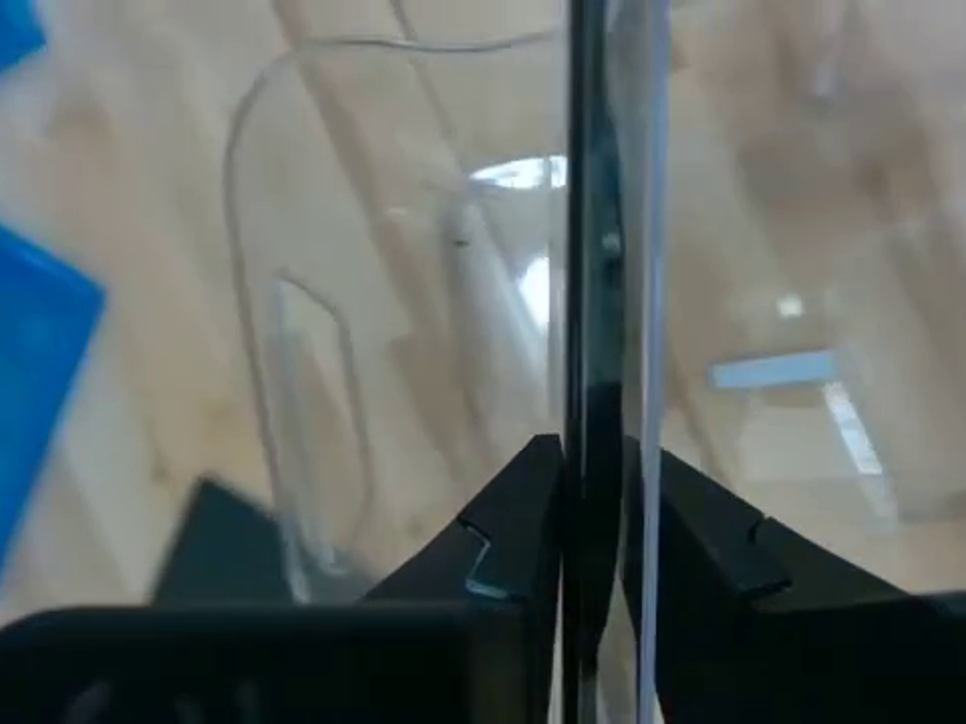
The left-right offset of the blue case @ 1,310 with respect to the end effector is 26.0 cm left.
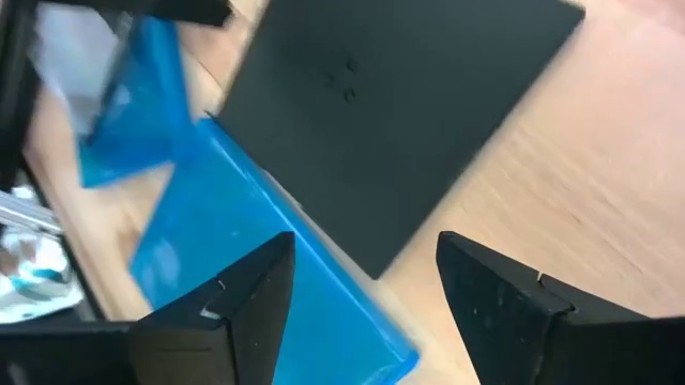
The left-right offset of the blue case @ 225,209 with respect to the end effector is 8.0 cm left.
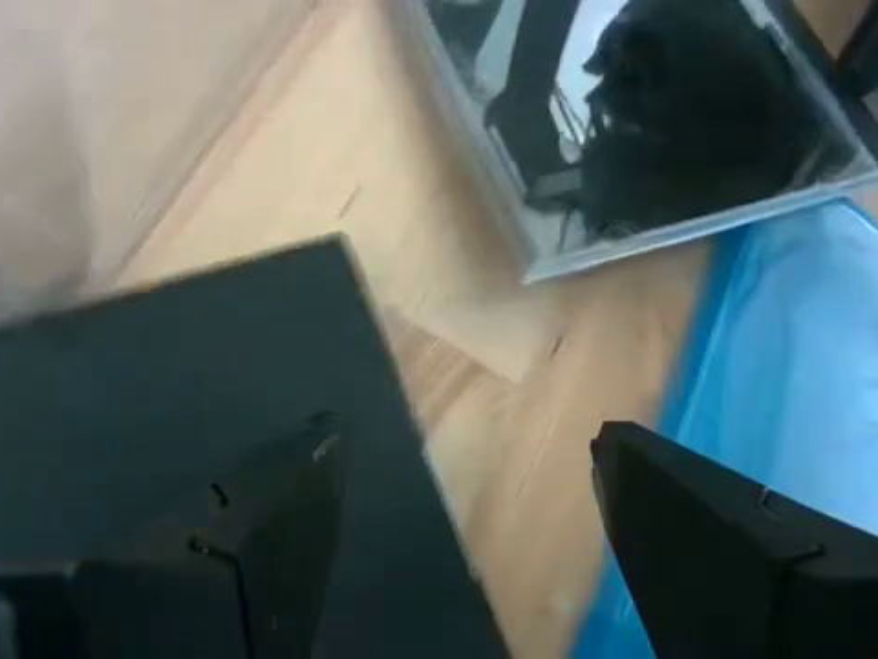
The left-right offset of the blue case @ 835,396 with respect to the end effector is 13.3 cm right.
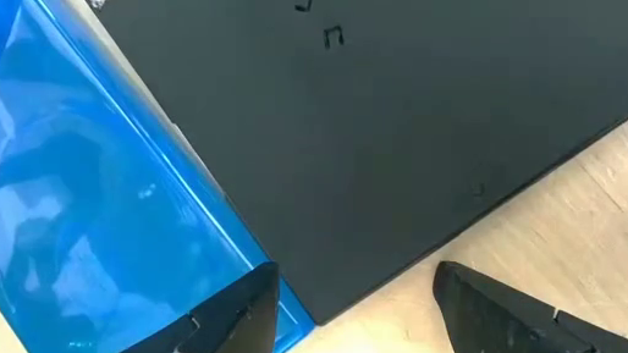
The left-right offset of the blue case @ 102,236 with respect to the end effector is 10.2 cm left.
